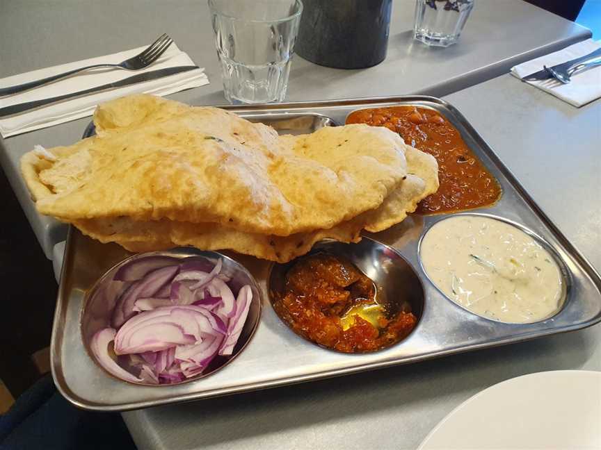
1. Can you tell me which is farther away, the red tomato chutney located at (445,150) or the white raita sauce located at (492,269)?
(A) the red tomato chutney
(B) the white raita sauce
A
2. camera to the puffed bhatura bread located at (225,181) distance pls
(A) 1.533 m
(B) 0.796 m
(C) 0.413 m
C
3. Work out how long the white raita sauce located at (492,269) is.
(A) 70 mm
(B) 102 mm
B
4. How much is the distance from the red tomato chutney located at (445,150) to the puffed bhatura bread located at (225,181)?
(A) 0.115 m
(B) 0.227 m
B
